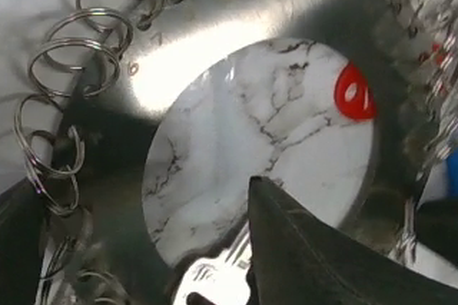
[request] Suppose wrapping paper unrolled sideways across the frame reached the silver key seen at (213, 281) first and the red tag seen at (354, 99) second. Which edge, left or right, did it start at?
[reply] Left
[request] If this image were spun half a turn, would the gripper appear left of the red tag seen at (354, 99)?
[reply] No
